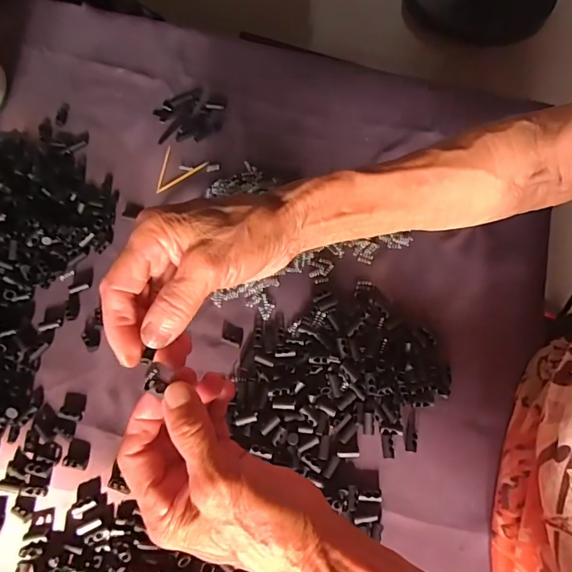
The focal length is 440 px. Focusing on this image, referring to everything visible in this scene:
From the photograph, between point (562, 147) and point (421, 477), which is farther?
point (421, 477)

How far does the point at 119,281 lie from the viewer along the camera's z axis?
8.81 inches

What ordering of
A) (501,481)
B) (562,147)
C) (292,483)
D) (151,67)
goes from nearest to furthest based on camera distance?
(292,483), (562,147), (501,481), (151,67)

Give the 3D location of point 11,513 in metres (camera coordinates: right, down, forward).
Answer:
(-0.209, 0.173, 0.337)

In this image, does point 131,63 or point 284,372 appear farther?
point 131,63

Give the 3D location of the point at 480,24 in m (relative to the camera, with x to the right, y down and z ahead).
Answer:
(0.524, -0.702, 1.192)

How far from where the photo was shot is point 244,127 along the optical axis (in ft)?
1.57

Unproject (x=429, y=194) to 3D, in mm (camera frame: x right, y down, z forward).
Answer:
(95, -61, 294)

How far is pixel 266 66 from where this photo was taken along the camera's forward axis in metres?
0.52

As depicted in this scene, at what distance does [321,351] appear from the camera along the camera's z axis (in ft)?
1.26

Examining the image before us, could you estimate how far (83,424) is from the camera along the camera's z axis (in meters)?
0.37

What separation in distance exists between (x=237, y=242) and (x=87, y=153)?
1.077 ft

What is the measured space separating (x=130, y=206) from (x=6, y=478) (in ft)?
0.85

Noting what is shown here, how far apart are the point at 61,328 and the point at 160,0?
2.08m

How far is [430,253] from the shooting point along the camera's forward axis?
0.42 m

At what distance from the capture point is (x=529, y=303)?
42.1 centimetres

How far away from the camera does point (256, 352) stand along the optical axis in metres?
0.38

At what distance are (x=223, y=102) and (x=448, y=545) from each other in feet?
1.55

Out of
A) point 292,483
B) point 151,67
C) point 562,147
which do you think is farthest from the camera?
point 151,67

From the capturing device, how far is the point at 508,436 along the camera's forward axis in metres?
0.35

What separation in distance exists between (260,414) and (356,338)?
0.10 m

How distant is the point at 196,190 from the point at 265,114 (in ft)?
0.40

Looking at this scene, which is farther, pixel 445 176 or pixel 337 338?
pixel 337 338
